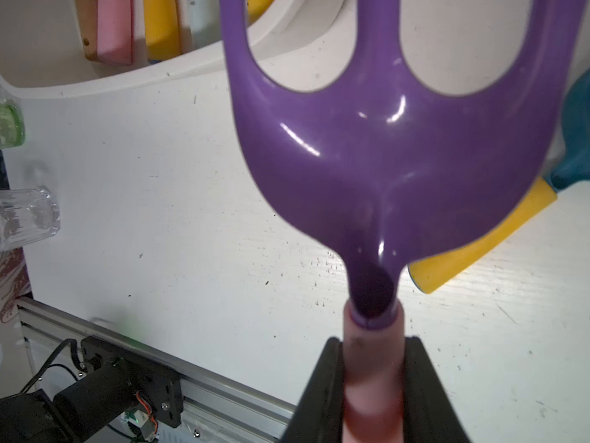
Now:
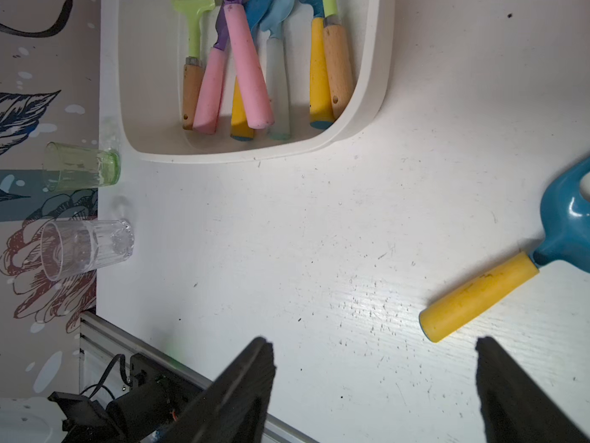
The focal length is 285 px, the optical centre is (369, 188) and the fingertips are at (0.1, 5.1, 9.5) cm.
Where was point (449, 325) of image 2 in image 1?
[445, 273]
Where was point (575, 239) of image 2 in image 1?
out of view
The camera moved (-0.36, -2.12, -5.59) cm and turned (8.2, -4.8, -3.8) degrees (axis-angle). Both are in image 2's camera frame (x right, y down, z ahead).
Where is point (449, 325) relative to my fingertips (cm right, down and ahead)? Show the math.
Match in image 1: (445, 273)
Lens distortion: small
Without the rotation = (445, 273) rotated by (-8.2, 4.8, 3.8) degrees = (469, 329)
Disparity in x = 469 - 449 = 20 px
Pixels from centre = 469 - 369 = 100 px
Depth = (focal length × move right - pixels from centre × move ahead) / disparity = (285 × (-0.36) - 100 × (-5.59)) / 20 = (-102.6 - (-559)) / 20 = 456.4 / 20 = 22.8 cm
Right of the camera ≈ 6.4 cm
Down from the camera ≈ 10.2 cm
From the fingertips = (right, down, depth) - fingertips = (6.4, 10.2, 22.8) - (0.1, 5.1, 9.5) = (6.3, 5.1, 13.3) cm
Between the fingers? no
